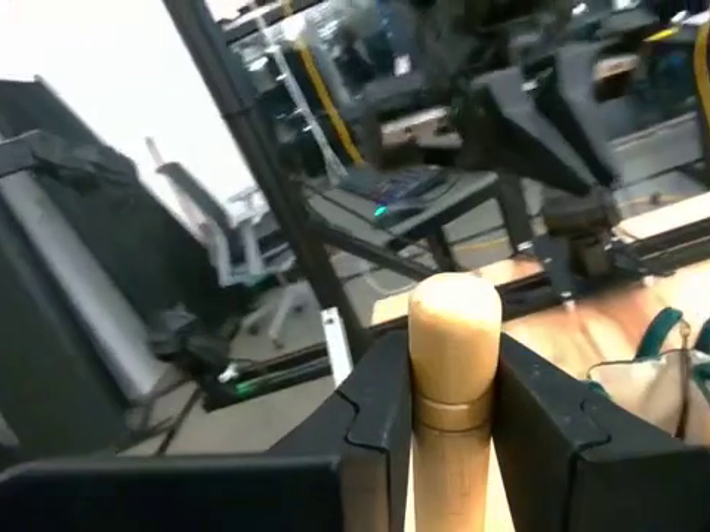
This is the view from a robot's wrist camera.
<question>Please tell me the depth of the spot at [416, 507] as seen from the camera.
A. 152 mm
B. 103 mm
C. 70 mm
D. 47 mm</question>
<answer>B</answer>
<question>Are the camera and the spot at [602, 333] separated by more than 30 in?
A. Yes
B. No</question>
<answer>B</answer>
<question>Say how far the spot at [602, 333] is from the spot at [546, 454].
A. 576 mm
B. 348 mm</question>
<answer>A</answer>
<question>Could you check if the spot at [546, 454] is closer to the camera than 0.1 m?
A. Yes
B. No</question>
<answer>A</answer>
